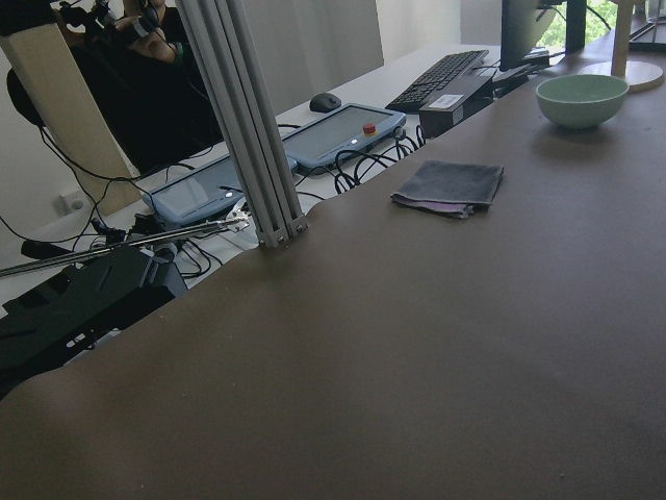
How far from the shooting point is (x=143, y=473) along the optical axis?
373 mm

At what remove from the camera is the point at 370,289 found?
0.466 metres

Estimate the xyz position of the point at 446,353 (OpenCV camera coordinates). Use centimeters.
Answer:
(9.2, 8.2, 39.4)

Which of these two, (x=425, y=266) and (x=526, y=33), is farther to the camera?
(x=526, y=33)

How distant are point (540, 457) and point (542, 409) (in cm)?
3.5

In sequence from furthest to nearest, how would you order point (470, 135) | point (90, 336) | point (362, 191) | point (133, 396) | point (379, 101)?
point (379, 101)
point (470, 135)
point (362, 191)
point (90, 336)
point (133, 396)

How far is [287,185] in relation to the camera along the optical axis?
52.9 centimetres

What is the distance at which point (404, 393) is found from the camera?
0.376 meters

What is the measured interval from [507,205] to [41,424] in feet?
1.632

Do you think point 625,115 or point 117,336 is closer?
point 117,336

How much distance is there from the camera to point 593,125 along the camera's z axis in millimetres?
598

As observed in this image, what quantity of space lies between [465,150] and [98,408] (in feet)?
1.648

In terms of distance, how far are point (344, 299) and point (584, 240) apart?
0.231 m

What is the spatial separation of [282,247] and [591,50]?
672mm

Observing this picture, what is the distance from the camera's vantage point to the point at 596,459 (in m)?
0.308

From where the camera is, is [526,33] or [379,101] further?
[379,101]

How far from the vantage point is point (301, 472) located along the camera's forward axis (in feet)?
1.139

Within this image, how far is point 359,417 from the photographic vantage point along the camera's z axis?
36.9 centimetres

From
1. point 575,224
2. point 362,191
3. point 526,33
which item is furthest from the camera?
point 526,33

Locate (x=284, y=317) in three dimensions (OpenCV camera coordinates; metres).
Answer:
(-0.047, 0.062, 0.464)

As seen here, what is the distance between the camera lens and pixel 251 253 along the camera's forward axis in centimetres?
55.2

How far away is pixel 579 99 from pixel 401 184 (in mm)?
281

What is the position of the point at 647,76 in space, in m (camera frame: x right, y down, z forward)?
(0.438, -0.246, 0.670)
